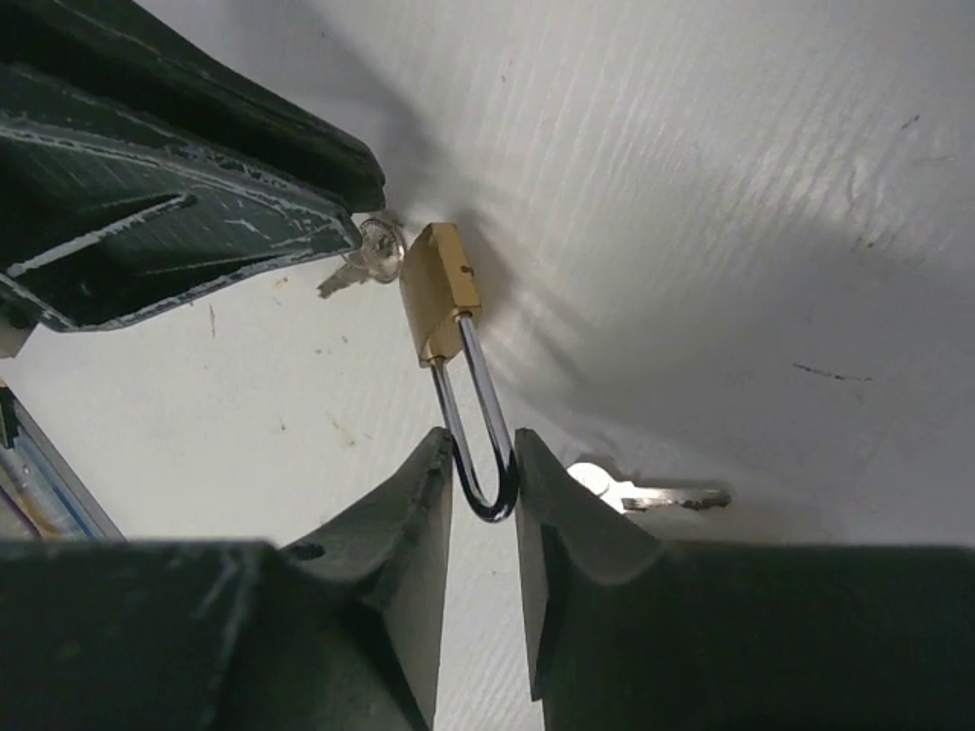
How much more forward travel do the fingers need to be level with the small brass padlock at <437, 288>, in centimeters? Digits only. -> 2.8
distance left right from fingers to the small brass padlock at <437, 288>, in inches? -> 0.5 to the left
